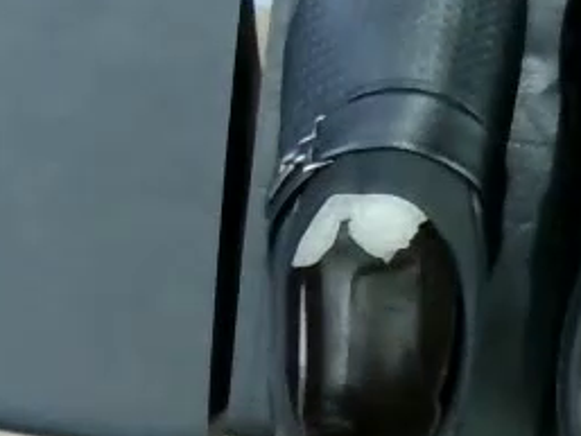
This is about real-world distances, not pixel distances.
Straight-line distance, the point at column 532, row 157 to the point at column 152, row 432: 20.2 cm.
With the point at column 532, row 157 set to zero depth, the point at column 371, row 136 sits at -7.8 cm.
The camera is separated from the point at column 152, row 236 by 34.8 cm.
